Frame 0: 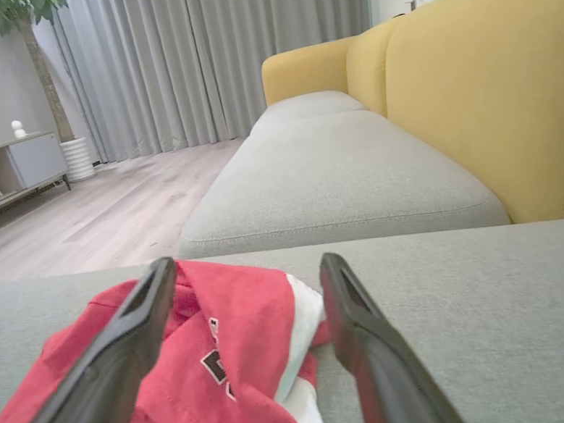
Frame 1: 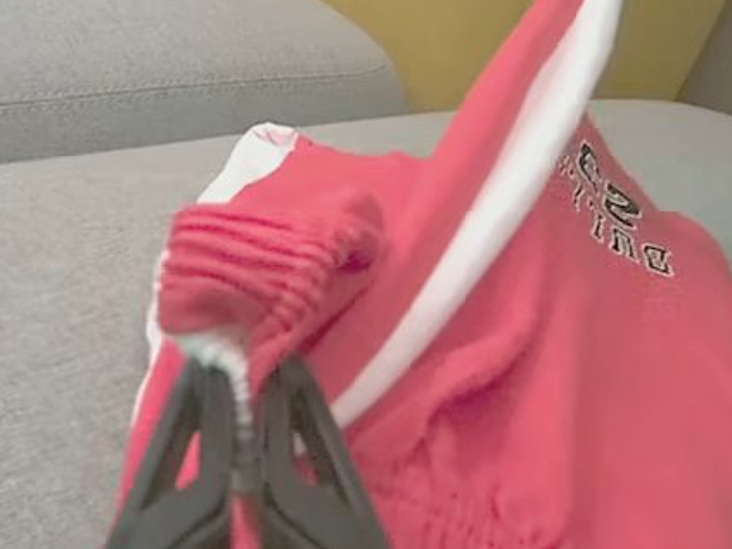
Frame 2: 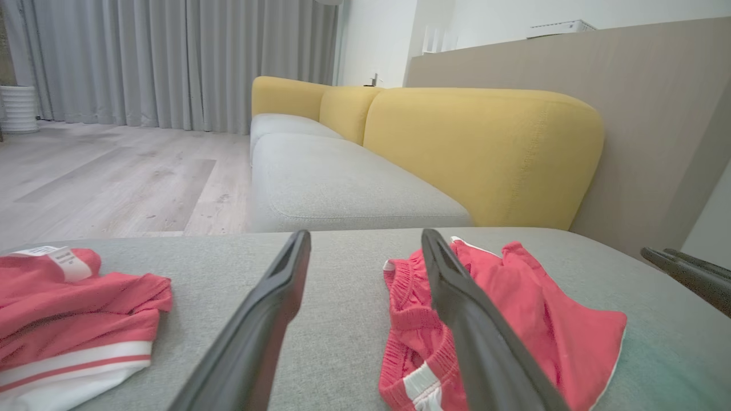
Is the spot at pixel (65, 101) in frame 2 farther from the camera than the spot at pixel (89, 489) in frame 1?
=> yep
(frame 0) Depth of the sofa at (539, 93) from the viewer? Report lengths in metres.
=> 0.5 metres
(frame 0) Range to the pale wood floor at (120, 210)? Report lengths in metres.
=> 2.1 metres
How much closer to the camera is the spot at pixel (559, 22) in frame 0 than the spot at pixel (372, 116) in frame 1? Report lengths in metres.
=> 0.2 metres
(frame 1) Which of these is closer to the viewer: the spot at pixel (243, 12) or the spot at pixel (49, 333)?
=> the spot at pixel (49, 333)
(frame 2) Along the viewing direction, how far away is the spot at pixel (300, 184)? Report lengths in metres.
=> 0.7 metres
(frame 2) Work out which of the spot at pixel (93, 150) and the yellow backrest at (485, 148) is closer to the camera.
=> the yellow backrest at (485, 148)
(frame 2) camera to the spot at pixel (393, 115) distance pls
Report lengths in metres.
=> 1.3 metres
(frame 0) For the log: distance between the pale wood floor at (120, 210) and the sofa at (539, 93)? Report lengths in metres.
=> 2.0 metres
